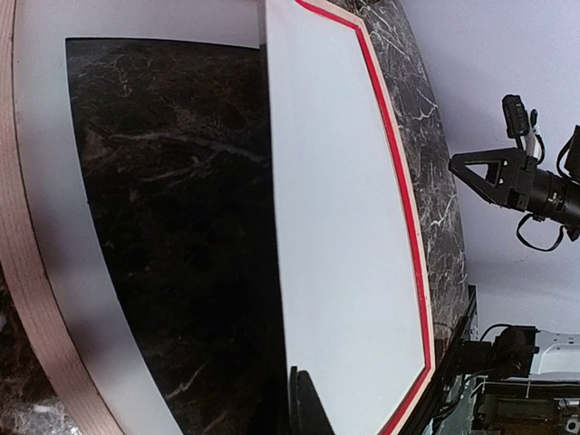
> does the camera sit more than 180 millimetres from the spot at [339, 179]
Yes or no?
yes
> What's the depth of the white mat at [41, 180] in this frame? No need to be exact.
around 101 millimetres
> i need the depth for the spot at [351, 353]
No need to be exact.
around 225 millimetres
